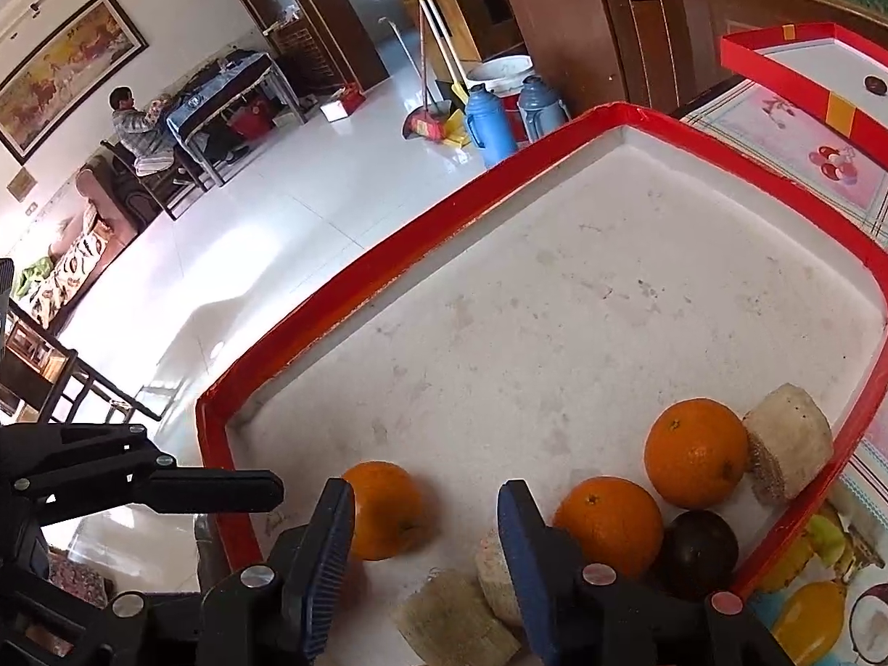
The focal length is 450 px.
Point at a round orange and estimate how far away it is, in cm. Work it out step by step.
Pixel: (387, 497)
Edges: (380, 461), (390, 557)
Apparent size = sqrt((390 - 380)**2 + (557 - 461)**2) = 97 px
Actual size ~ 3.5 cm
Distance from the camera = focal length * actual size / apparent size = 450 * 3.5 / 97 = 16.2 cm
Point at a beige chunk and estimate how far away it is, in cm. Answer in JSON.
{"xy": [447, 621], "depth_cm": 12.0}
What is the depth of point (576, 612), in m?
0.070
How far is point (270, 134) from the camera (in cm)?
330.8
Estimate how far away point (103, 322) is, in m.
2.598
